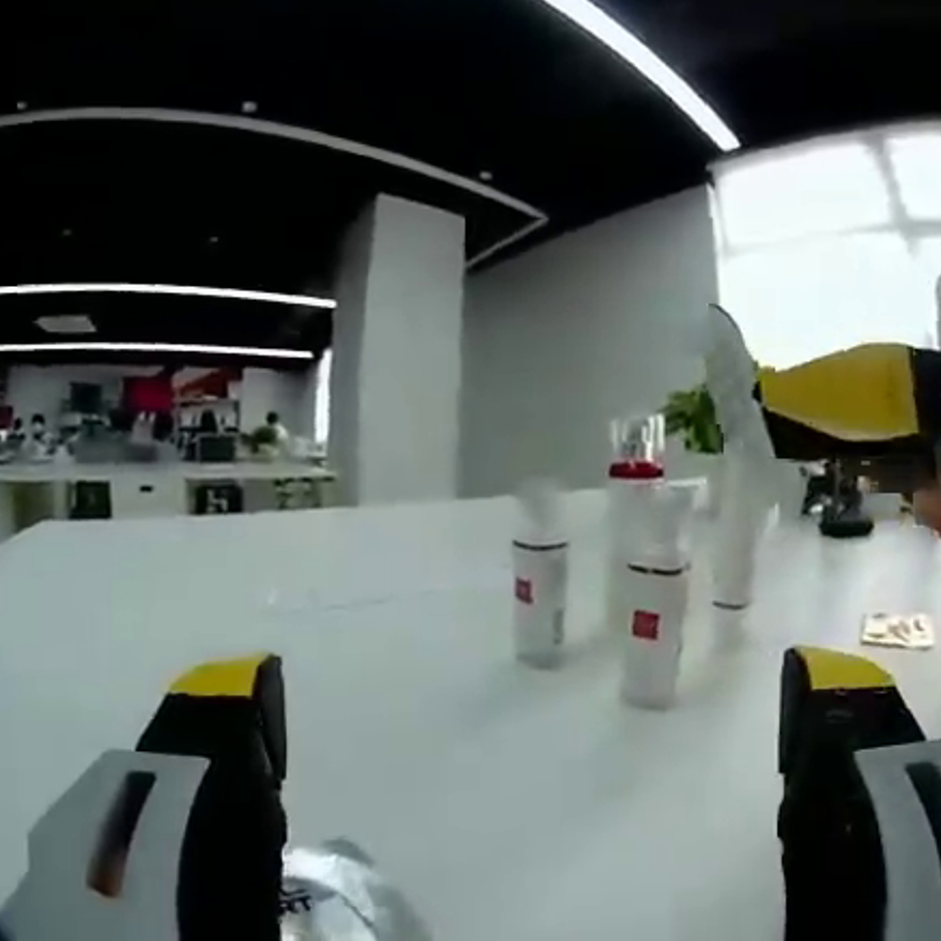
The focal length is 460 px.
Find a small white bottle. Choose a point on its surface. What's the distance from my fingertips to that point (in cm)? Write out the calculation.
Where the fingertips would meet: at (511, 626), depth ≈ 12.4 cm
Small white bottle: at (539, 537), depth ≈ 28.6 cm
Ahead = object depth − fingertip depth = 28.6 − 12.4 = 16.2 cm
Right of the fingertips ≈ 1.5 cm
Down from the fingertips ≈ 0.4 cm
Total distance = √(ahead² + right² + down²) = √(16.2² + 1.5² + 0.4²) = 16.3 cm
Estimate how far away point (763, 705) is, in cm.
20.5
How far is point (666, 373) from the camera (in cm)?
253.5
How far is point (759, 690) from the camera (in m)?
0.22
